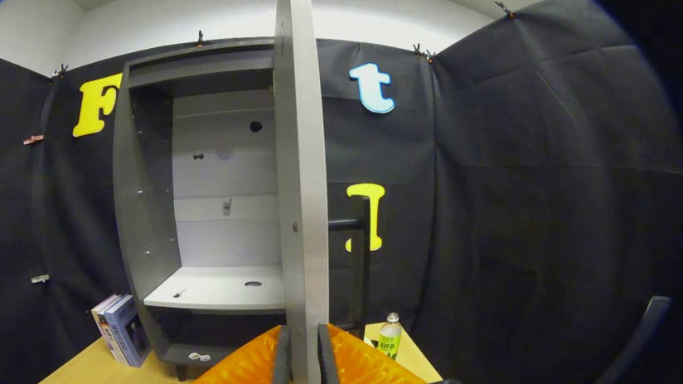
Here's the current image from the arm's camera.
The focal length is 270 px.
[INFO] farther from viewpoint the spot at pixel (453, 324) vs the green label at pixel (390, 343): the spot at pixel (453, 324)
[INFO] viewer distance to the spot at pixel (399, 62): 113.3 cm
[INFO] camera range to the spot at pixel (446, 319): 105.6 cm
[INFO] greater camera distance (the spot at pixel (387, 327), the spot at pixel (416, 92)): the spot at pixel (416, 92)
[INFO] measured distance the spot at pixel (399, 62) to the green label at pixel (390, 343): 127.7 cm
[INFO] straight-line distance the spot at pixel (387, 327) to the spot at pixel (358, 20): 147.6 cm
